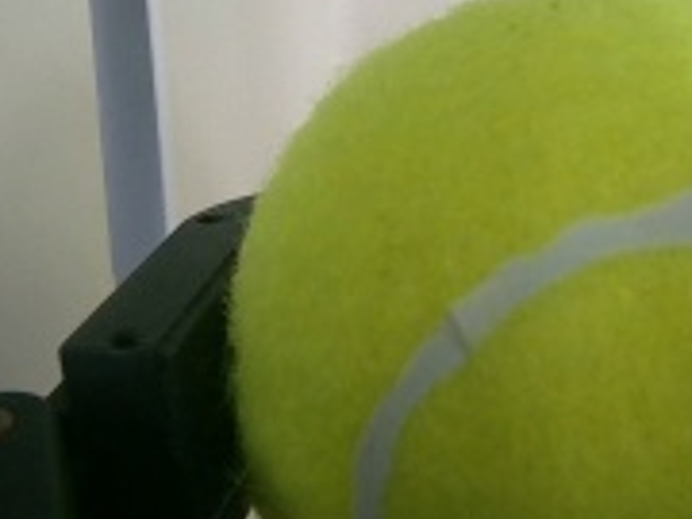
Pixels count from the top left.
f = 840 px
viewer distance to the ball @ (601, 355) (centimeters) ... 5.5
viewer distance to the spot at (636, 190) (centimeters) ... 5.7
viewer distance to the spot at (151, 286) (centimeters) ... 8.7
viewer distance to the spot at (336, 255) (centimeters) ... 6.6
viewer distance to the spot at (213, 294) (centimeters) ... 8.6
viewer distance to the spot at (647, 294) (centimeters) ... 5.5
